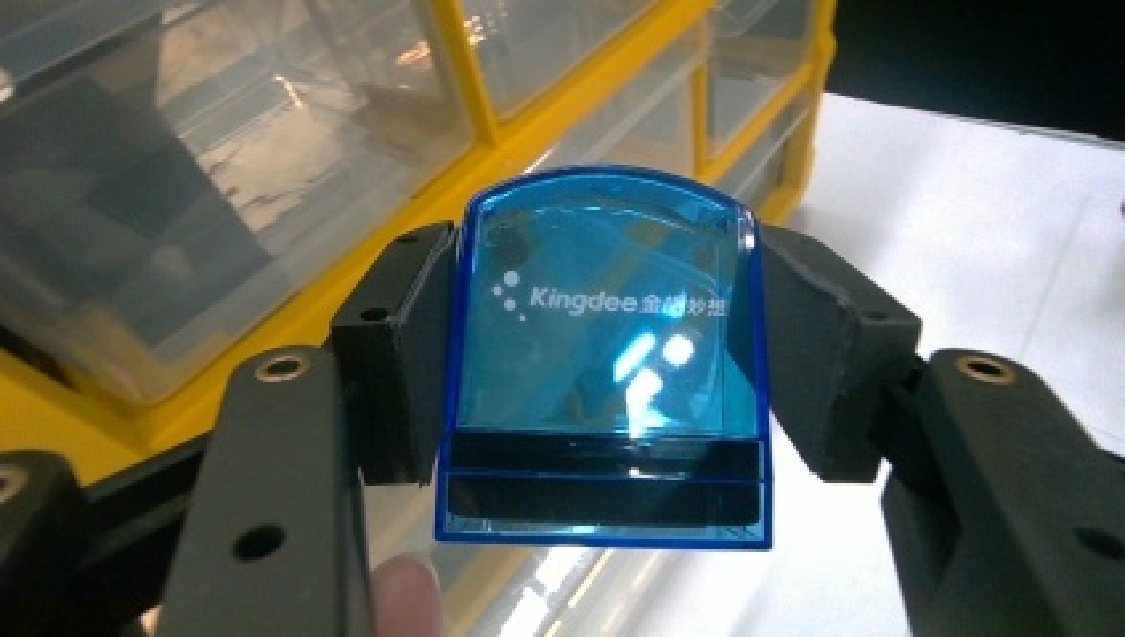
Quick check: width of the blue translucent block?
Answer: 2 in.
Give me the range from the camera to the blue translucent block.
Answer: 4 in.
